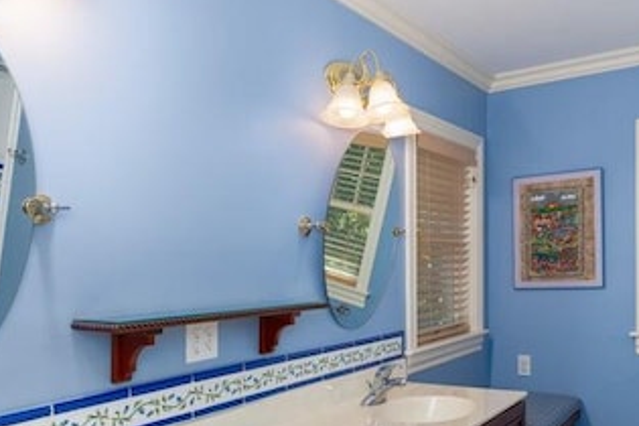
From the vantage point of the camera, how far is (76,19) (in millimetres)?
1589

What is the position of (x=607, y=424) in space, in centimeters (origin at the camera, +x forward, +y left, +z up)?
(311, -152, -111)

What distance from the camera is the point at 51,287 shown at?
148 centimetres

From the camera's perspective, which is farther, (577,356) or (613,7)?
(577,356)

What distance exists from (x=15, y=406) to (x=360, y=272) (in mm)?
1412

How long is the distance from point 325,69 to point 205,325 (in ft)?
3.54

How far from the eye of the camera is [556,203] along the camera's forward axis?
11.0 feet

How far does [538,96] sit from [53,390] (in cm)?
293

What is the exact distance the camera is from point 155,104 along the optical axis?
5.78ft

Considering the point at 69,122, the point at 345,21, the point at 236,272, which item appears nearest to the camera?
the point at 69,122

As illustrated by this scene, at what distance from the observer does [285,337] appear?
6.95 feet

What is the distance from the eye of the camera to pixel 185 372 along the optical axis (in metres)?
1.75

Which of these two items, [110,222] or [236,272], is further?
[236,272]

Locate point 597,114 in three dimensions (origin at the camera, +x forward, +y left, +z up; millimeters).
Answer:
(3292, -1468, 513)

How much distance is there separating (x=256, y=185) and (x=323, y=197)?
365mm

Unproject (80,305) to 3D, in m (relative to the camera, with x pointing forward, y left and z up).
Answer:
(1.53, 0.56, -0.22)

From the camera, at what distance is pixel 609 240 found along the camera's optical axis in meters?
3.20

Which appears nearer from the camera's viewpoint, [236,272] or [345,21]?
[236,272]

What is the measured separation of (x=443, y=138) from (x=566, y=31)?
29.1 inches

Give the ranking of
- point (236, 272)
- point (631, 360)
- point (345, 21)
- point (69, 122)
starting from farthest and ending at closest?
point (631, 360), point (345, 21), point (236, 272), point (69, 122)

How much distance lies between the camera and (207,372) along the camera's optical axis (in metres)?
1.81

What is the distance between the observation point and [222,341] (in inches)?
74.0

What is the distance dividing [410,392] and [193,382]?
41.1 inches
